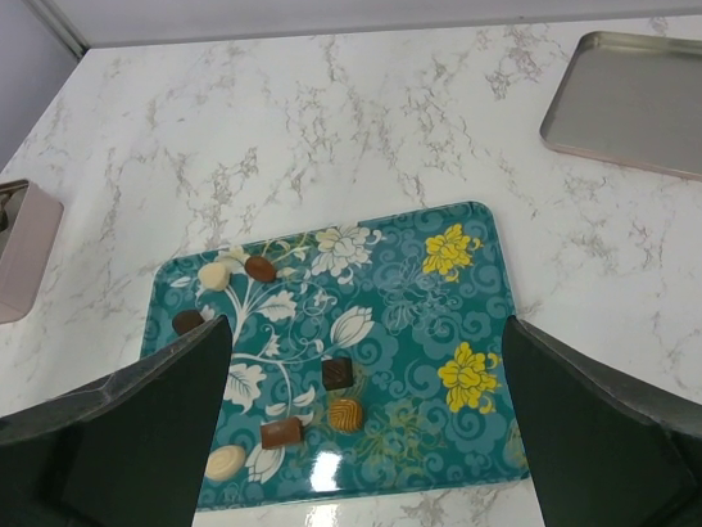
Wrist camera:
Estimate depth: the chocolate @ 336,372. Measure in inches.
17.8in
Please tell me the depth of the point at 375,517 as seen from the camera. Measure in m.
0.401m
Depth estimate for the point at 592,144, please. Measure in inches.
20.3in
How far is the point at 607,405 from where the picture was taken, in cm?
8.2cm
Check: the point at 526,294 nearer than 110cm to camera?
yes
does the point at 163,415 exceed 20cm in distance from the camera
no
